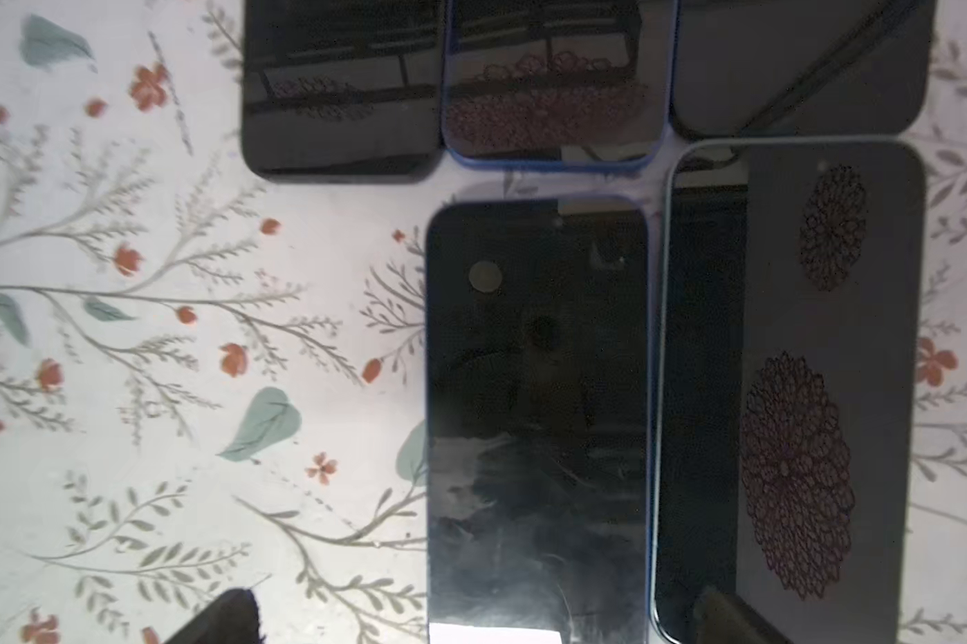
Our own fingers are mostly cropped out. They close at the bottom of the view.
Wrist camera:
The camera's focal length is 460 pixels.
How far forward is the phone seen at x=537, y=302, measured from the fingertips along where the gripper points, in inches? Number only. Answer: 3.1
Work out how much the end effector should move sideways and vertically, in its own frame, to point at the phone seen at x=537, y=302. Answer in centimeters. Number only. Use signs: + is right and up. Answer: 1.8, 3.5
